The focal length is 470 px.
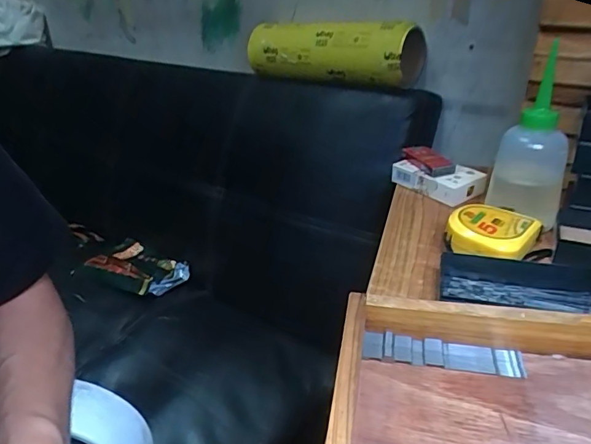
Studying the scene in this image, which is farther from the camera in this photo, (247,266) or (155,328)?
(247,266)

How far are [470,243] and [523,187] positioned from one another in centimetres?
10.0

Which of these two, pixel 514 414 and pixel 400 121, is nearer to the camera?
pixel 514 414

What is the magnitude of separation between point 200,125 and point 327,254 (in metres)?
0.39

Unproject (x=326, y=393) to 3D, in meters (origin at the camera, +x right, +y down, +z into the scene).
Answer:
(0.048, 0.265, 0.732)

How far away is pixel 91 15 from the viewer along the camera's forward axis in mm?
1445

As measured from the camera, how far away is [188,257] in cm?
110.8

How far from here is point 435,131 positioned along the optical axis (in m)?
0.78

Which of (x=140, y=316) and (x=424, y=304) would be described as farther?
(x=140, y=316)

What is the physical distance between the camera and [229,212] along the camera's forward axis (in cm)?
100.1

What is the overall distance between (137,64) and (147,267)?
512 mm

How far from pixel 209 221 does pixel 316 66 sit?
0.41 m

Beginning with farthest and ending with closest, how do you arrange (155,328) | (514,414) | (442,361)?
(155,328), (442,361), (514,414)

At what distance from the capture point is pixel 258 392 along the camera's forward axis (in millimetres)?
726

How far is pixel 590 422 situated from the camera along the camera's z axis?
0.27 m

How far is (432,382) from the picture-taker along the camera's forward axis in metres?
0.30

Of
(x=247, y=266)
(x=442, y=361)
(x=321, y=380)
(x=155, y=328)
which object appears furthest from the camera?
(x=247, y=266)

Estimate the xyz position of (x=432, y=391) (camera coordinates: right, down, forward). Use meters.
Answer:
(0.085, 0.105, 0.293)

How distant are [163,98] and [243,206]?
1.102 ft

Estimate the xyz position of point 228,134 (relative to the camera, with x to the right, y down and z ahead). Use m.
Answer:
(-0.134, -0.174, 0.940)

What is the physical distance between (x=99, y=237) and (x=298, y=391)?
0.76 m

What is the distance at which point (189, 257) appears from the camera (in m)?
1.11

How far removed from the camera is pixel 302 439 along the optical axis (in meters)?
0.67
